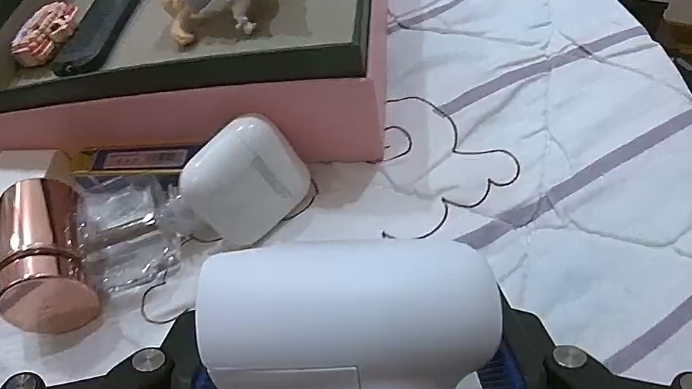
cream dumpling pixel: not in view
true width of the white earbud case (cm): 4.2
